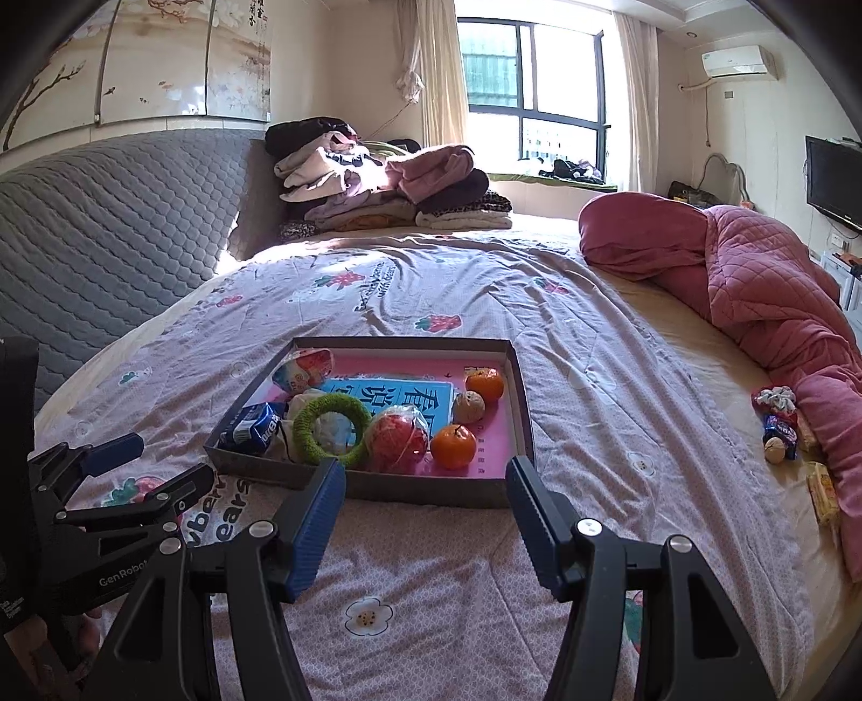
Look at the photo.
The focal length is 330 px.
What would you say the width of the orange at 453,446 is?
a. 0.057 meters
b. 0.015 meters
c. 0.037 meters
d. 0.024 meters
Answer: c
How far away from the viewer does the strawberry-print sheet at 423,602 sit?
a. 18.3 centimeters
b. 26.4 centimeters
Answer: a
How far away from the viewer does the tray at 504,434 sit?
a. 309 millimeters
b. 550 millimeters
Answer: a
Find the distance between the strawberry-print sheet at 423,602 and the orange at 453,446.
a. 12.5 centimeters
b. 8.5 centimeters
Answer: a
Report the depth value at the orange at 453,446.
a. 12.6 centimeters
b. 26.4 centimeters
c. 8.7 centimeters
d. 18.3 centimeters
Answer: b
